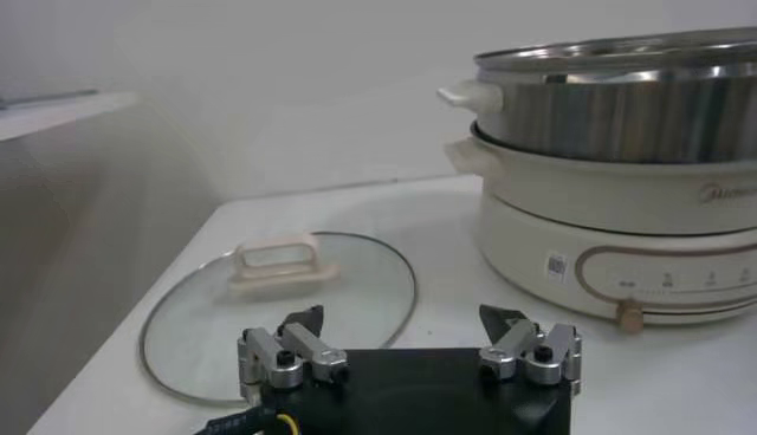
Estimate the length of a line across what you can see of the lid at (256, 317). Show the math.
Actual size: about 28.6 cm
Opposite edges: (142, 362), (406, 259)
Size in pixels = sqrt((406 - 142)^2 + (362 - 259)^2) = 283 px
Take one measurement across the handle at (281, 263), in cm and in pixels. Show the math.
Actual size: about 5.1 cm
Opposite edges: (279, 238), (284, 284)
Size in pixels = sqrt((284 - 279)^2 + (284 - 238)^2) = 46 px
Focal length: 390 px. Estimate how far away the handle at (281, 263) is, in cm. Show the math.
Distance from the camera = focal length * actual size / size in pixels = 390 * 5.1 / 46 = 43.2 cm
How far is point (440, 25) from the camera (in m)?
0.63
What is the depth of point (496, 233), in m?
0.40
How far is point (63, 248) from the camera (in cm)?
73.7
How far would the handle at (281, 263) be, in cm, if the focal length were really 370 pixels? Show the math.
Distance from the camera = focal length * actual size / size in pixels = 370 * 5.1 / 46 = 41.0 cm
